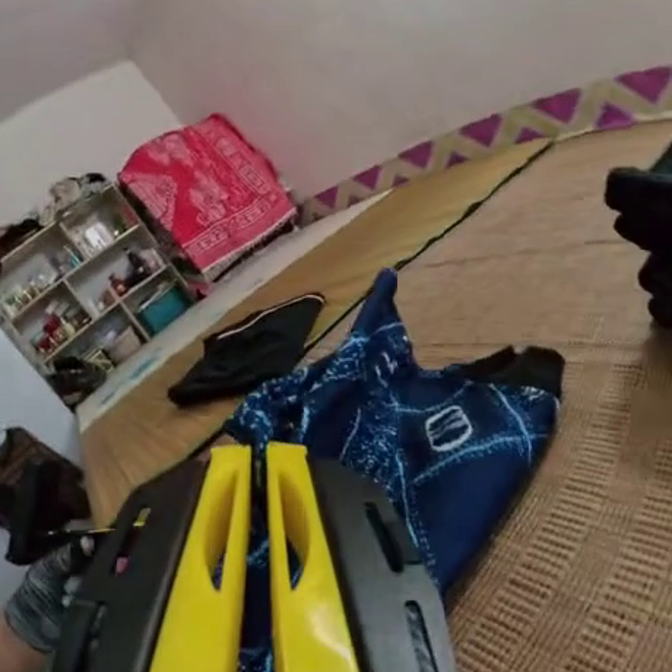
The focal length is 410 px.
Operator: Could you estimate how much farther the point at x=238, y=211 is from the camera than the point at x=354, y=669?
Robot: 2.75 m
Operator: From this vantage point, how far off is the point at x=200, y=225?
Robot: 2.68 m
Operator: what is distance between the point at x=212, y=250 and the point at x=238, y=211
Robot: 0.35 m
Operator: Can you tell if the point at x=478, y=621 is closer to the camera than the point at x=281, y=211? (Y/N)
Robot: Y
